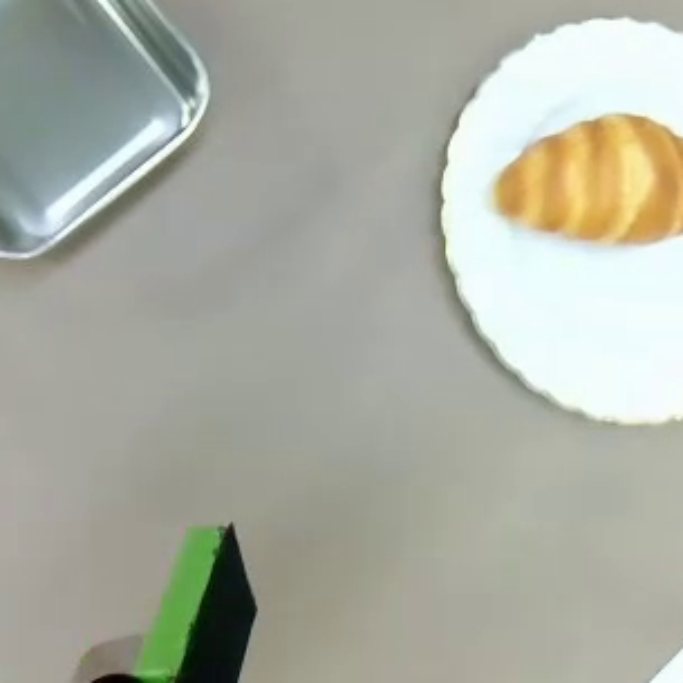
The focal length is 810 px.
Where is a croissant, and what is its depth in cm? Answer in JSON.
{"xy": [614, 178], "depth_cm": 38.8}
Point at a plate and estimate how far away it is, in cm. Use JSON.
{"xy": [648, 330], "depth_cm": 43.5}
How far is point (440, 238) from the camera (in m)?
0.419
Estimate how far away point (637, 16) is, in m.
0.446
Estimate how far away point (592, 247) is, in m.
0.431
